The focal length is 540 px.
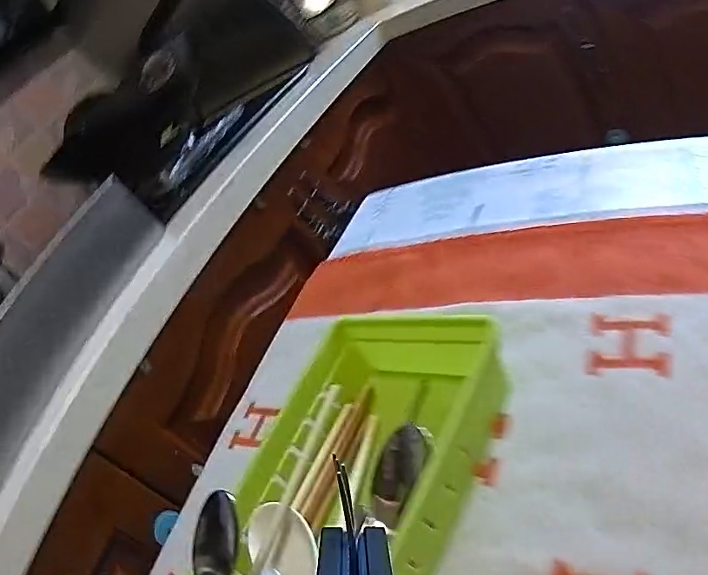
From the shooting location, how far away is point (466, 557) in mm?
225

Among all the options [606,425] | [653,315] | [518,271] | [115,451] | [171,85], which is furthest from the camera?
[171,85]

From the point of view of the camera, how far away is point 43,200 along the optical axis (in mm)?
920

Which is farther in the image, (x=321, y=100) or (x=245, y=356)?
(x=321, y=100)

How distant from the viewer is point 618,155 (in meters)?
0.40

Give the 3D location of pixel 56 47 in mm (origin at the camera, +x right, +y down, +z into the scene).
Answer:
(-620, -563, 949)

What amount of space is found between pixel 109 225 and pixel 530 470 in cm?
46.1

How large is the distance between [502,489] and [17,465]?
39.7 cm

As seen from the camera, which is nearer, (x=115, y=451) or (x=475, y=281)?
(x=475, y=281)

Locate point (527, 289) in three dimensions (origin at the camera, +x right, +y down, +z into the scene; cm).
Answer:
(11.3, -0.2, 33.7)

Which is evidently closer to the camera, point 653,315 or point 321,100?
point 653,315

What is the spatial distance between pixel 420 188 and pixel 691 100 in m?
0.57

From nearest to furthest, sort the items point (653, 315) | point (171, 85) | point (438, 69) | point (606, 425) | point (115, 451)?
point (606, 425) < point (653, 315) < point (115, 451) < point (171, 85) < point (438, 69)

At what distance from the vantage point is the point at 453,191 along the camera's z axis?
1.618 ft

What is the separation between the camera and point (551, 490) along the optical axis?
0.23 meters

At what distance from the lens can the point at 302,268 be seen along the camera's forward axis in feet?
2.20

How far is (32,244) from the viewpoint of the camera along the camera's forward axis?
89.6 centimetres

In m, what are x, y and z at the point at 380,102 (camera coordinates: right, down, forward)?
(0.044, -0.314, 0.861)

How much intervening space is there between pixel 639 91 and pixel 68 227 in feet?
2.79

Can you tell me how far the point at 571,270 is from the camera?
1.081ft

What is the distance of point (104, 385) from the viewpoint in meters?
0.42

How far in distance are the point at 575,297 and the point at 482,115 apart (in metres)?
0.72

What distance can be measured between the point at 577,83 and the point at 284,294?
61.3 cm
